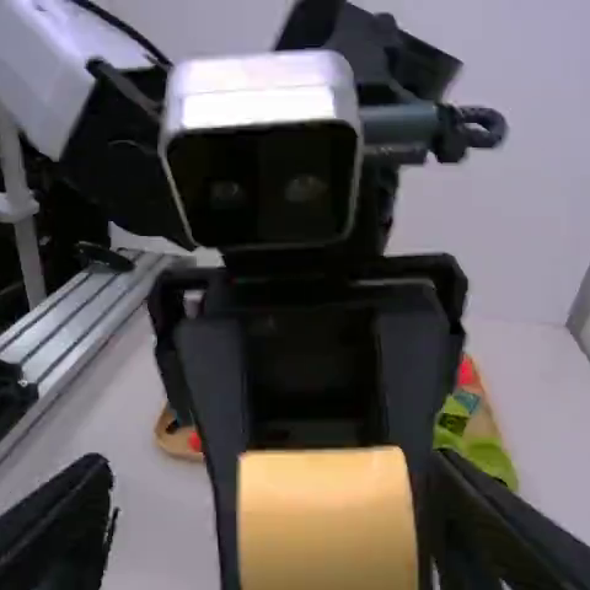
Query: The yellow block at 323,515 sideways from the fingers: how far?
Result: From here, 0.9 cm right.
